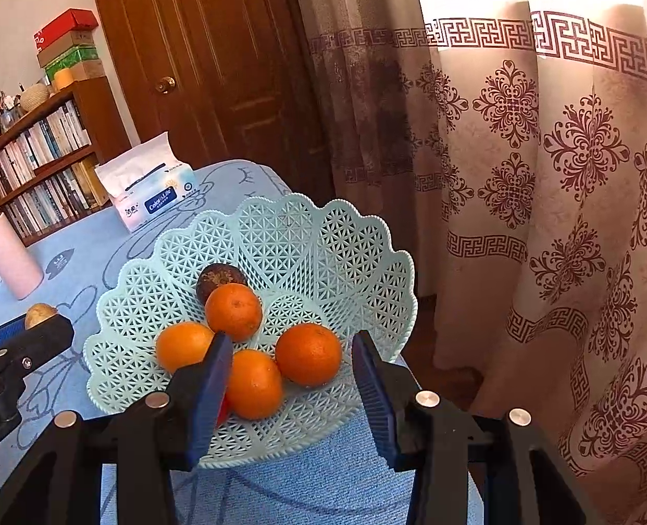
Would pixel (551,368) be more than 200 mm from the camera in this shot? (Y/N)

Y

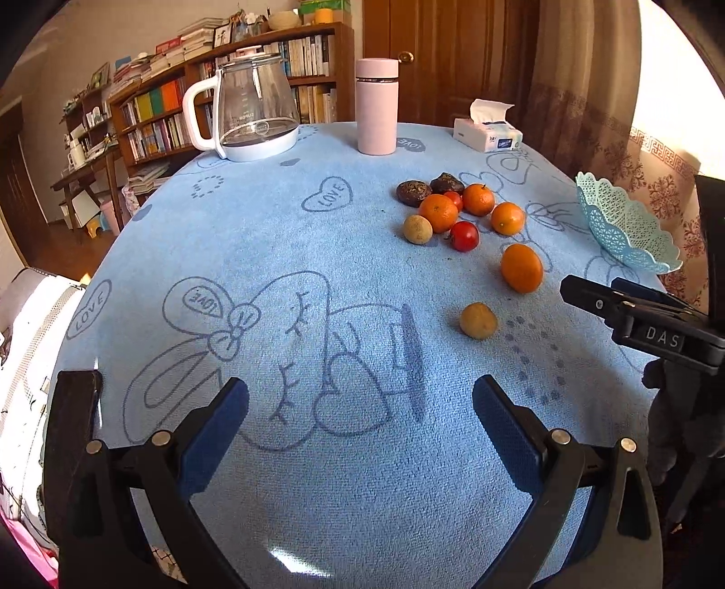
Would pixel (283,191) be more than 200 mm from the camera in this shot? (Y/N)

Y

